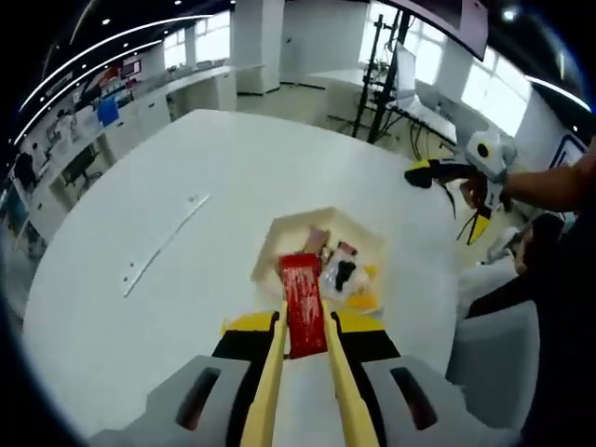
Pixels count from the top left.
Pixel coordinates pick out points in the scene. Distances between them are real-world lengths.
Q1. What's the straight distance from the point at (225,92) over to the point at (346,131)? No need to be exact.
A1. Close to 183 centimeters.

Q2. What distance is the point at (310,159) from the camera at? No need to be exact.
A2. About 51 centimeters.

Q3. I need the actual distance from the point at (391,86) to the point at (310,159), not the on-screen one. No need to be exact.
A3. My estimate is 53 centimeters.

